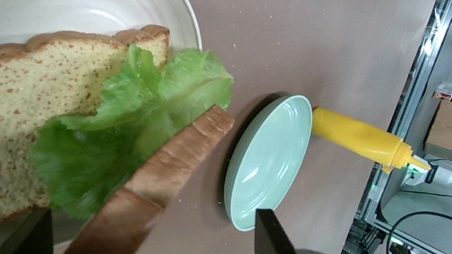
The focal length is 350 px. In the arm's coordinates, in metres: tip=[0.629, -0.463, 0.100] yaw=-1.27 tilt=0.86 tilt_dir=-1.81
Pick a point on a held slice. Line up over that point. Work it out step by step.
Held slice: at (139, 207)
Spot straight below the gripper: (73, 149)
Gap right in the image ≈ -0.011 m, after correcting for the viewing angle (in raw pixels, the point is right of the landing spot)
Gap up in the image ≈ 0.018 m, after correcting for the viewing angle (in raw pixels, the point is below the landing spot)
Image right, in the arm's axes = (cos(yaw), sin(yaw)) = (cos(-1.27), sin(-1.27)) = (0.296, -0.955)
Image up, in the arm's axes = (-sin(yaw), cos(yaw)) = (0.955, 0.296)
Move = gap right × image right + gap up × image up = -0.011 × (0.296, -0.955) + 0.018 × (0.955, 0.296) = (0.014, 0.016) m
Goal = tip + move = (0.629, -0.463) + (0.014, 0.016) = (0.643, -0.447) m
Length of the move = √(0.014² + 0.016²) = 0.021 m
Lined up to begin with (within 0.02 m)? 0.021 ≥ 0.02, so no
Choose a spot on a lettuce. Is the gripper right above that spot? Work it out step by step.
Lettuce: at (122, 131)
Spot straight below the gripper: (73, 149)
Gap right in the image ≈ 0.030 m
Gap up in the image ≈ 0.002 m
Image right, in the arm's axes = (cos(yaw), sin(yaw)) = (cos(-1.27), sin(-1.27)) = (0.296, -0.955)
Image up, in the arm's axes = (-sin(yaw), cos(yaw)) = (0.955, 0.296)
Move = gap right × image right + gap up × image up = 0.030 × (0.296, -0.955) + 0.002 × (0.955, 0.296) = (0.011, -0.028) m
Goal = tip + move = (0.629, -0.463) + (0.011, -0.028) = (0.640, -0.491) m
Length of the move = √(0.011² + (-0.028)²) = 0.030 m
Lined up (within 0.02 m)? 0.030 ≥ 0.02, so no
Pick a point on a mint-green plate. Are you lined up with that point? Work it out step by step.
Mint-green plate: at (268, 163)
Spot straight below the gripper: (73, 149)
Gap right in the image ≈ 0.303 m
Gap up in the image ≈ -0.217 m
Image right, in the arm's axes = (cos(yaw), sin(yaw)) = (cos(-1.27), sin(-1.27)) = (0.296, -0.955)
Image up, in the arm's axes = (-sin(yaw), cos(yaw)) = (0.955, 0.296)
Move = gap right × image right + gap up × image up = 0.303 × (0.296, -0.955) + (-0.217) × (0.955, 0.296) = (-0.118, -0.354) m
Goal = tip + move = (0.629, -0.463) + (-0.118, -0.354) = (0.511, -0.817) m
Length of the move = √((-0.118)² + (-0.354)²) = 0.373 m
Lined up (within 0.02 m)? 0.373 ≥ 0.02, so no
